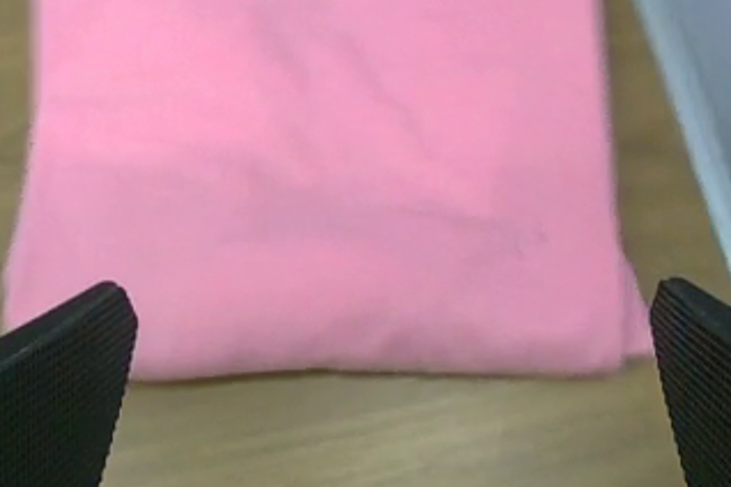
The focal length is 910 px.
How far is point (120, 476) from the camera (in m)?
0.347
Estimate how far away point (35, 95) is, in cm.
40.4
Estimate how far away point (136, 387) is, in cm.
36.0
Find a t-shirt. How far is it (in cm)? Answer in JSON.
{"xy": [325, 157], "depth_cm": 39.6}
